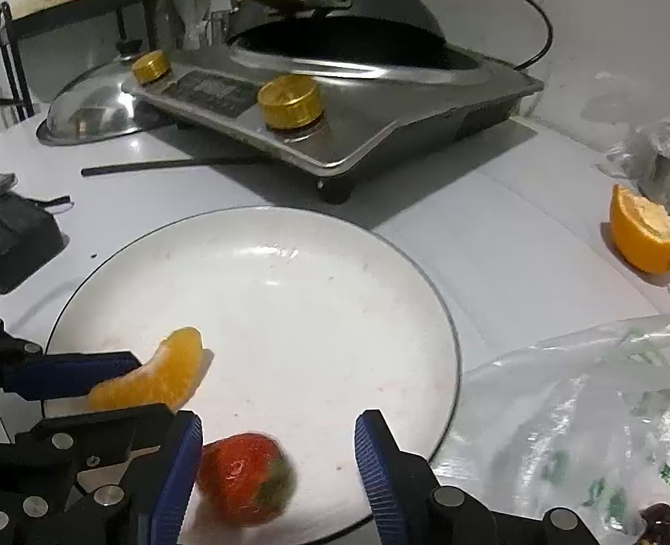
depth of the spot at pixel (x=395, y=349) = 187 mm.
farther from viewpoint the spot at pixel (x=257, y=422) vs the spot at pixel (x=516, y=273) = The spot at pixel (x=516, y=273).
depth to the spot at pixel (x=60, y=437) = 90 mm.
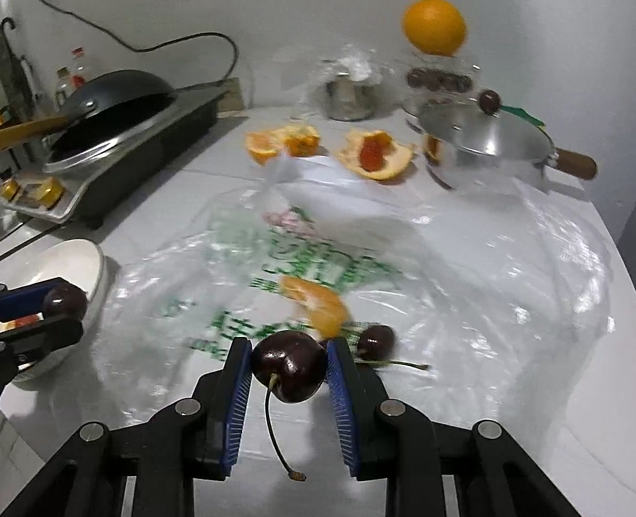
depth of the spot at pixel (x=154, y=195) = 412 mm.
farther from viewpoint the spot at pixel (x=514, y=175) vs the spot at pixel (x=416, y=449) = The spot at pixel (x=514, y=175).
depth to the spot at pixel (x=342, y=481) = 152 mm.
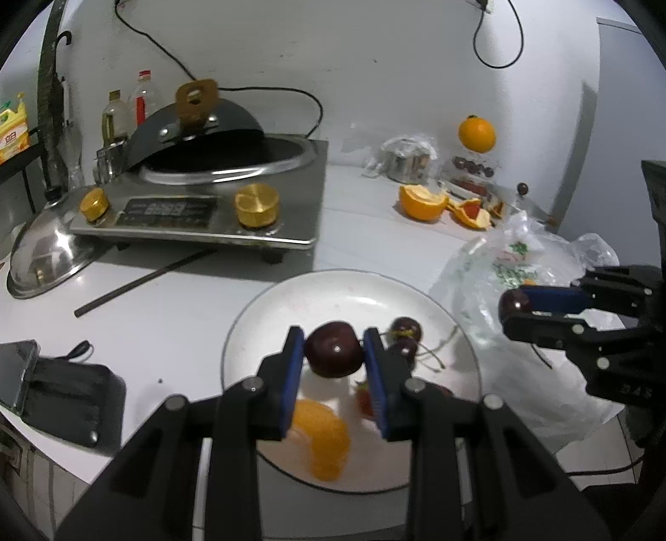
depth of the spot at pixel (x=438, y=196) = 398 mm.
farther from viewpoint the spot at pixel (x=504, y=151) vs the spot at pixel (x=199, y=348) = The spot at pixel (x=504, y=151).
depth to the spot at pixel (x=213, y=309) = 226 mm.
